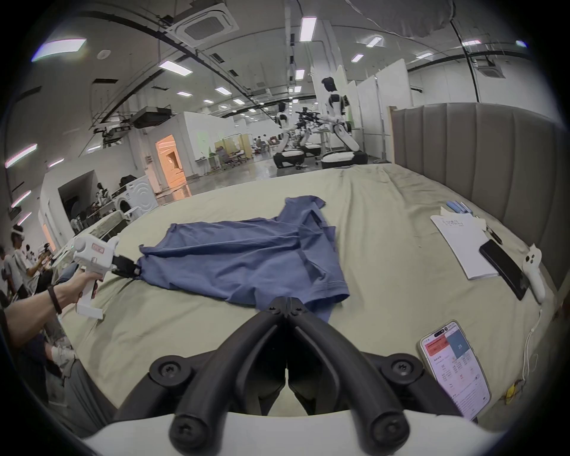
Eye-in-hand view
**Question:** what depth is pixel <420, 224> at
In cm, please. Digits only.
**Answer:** 32.6

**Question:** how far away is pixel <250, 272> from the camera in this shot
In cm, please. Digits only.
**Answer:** 30.4

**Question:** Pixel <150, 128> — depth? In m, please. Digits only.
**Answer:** 5.297

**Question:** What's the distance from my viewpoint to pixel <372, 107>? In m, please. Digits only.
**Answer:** 2.564

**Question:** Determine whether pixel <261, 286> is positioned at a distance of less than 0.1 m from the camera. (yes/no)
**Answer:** no

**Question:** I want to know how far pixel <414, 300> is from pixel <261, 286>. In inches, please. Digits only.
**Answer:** 9.4

